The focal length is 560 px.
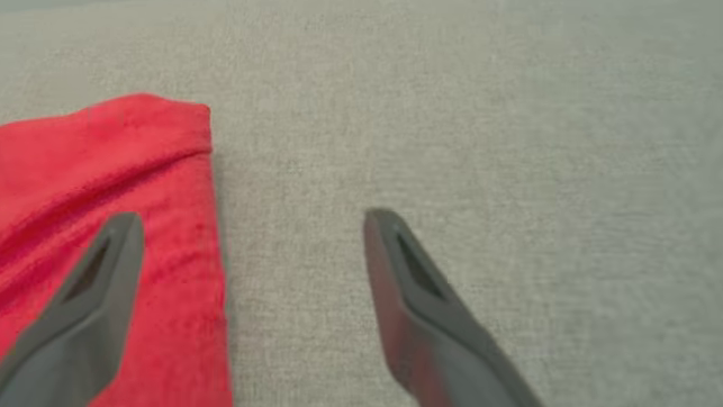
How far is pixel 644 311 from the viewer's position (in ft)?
0.734

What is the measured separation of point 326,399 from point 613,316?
0.351 ft

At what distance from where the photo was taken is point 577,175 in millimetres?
268

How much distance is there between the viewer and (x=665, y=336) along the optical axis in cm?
21.8

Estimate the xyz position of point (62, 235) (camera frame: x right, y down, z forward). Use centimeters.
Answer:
(-11.1, 1.3, 18.9)

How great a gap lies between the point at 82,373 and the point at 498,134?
0.244 m

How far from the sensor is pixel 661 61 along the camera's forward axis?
0.339 metres

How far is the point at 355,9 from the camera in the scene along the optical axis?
0.382 m

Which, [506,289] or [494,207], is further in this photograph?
[494,207]

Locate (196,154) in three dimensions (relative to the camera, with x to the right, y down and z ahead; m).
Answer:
(-0.069, -0.021, 0.224)

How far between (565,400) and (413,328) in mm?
135

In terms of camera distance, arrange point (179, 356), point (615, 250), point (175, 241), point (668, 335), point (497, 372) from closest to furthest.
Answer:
point (497, 372) < point (179, 356) < point (175, 241) < point (668, 335) < point (615, 250)

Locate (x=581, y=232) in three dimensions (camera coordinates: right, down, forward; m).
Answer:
(0.085, 0.011, 0.246)

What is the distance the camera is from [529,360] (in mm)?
207

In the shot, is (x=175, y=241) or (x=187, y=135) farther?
(x=187, y=135)

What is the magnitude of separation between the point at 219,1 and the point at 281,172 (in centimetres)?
21.0

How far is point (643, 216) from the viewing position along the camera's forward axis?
10.04 inches

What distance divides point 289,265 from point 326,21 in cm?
20.6

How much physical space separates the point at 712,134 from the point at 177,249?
25.3 centimetres

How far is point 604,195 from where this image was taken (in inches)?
10.30

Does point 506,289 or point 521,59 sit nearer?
point 506,289

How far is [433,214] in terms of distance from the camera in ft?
0.812

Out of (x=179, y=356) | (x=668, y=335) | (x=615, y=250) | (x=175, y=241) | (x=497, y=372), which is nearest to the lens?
(x=497, y=372)
